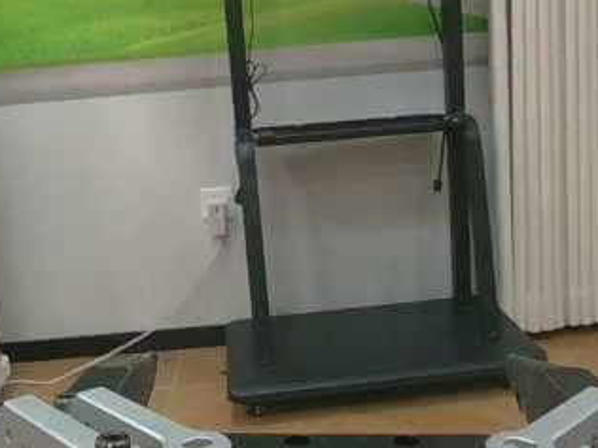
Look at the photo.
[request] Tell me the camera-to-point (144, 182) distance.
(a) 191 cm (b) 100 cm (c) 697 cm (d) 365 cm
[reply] a
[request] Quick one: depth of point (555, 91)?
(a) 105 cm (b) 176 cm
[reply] b
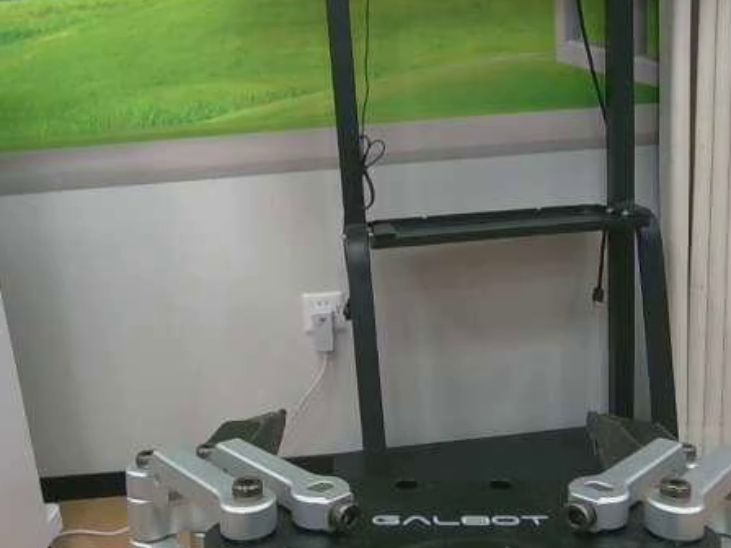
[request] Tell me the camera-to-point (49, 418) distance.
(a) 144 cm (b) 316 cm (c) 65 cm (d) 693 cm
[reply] a
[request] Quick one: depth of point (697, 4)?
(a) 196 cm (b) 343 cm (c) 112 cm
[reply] c
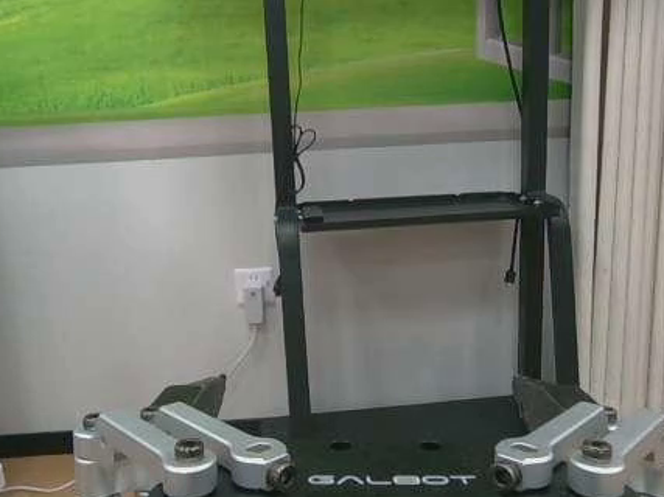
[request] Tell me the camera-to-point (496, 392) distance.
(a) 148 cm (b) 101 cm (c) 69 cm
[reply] a
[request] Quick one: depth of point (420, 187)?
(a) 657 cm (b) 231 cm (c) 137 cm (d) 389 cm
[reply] c
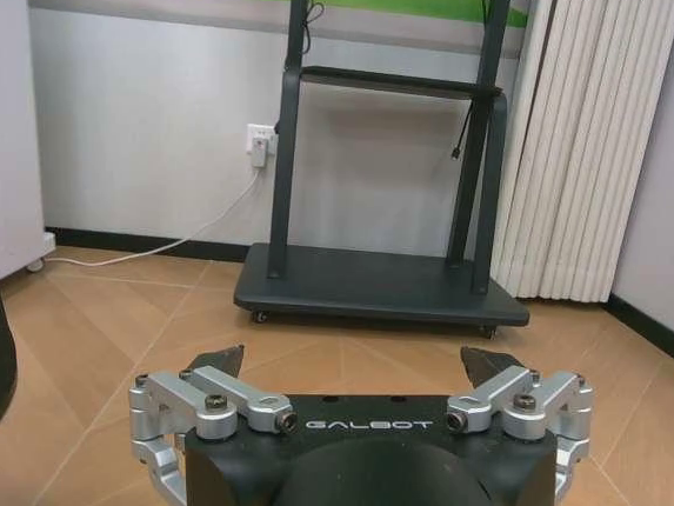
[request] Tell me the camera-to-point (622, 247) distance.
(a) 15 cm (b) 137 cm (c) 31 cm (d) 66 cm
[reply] b
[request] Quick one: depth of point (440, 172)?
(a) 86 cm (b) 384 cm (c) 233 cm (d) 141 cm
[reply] d
